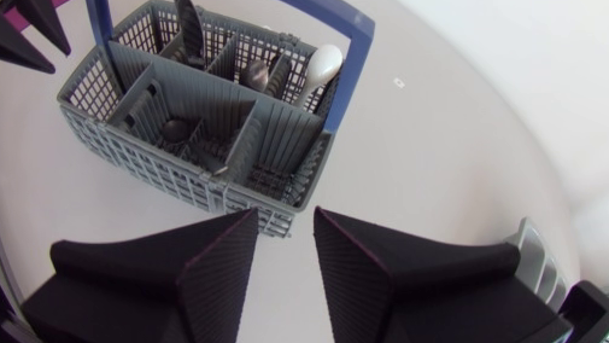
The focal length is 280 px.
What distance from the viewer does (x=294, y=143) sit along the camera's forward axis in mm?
233

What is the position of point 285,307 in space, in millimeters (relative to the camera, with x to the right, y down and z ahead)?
(-18, 137, 252)

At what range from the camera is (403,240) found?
0.067 meters

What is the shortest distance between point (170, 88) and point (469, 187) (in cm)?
42.3

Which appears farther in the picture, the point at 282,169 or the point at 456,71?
the point at 456,71

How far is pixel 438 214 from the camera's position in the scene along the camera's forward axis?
339 millimetres

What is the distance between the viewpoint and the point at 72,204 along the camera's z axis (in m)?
0.224

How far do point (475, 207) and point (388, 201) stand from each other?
165mm

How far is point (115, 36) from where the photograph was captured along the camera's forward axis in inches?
7.52

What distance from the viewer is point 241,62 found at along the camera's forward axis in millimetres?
250

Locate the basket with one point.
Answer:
(216, 120)

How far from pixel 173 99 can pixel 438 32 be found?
0.610 metres

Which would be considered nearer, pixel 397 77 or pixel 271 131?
pixel 271 131

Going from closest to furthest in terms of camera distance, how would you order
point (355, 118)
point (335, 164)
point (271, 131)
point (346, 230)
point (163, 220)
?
point (346, 230) → point (271, 131) → point (163, 220) → point (335, 164) → point (355, 118)

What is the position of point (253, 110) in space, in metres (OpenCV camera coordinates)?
(-0.040, -0.047, 0.209)

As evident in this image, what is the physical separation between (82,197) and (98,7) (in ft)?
0.657

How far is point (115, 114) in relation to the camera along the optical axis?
0.591ft

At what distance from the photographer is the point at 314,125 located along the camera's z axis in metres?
0.205
